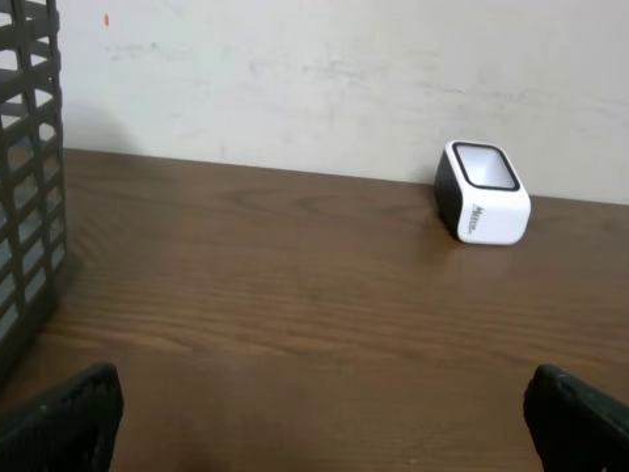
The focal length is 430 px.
### What distance is pixel x=595, y=291 from the camera at? Round it.
18 inches.

### What distance is pixel x=617, y=340 from the camera at? Round it.
15 inches.

### What distance is pixel x=203, y=47 from the camera at? Round it.
21 inches.

